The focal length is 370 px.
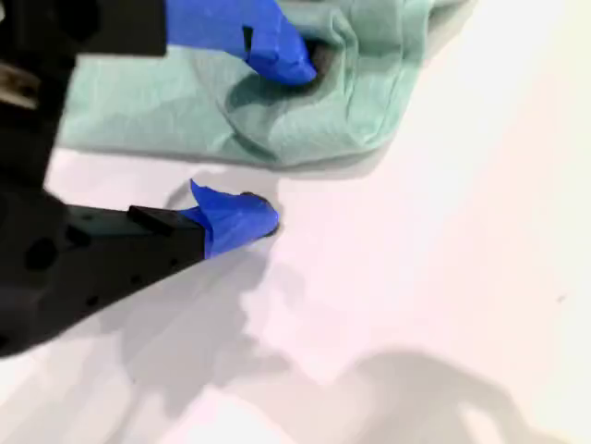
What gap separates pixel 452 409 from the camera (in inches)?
2.59

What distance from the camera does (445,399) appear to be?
67mm

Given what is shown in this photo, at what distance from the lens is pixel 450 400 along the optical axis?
6.6cm

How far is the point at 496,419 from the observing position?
6.3cm
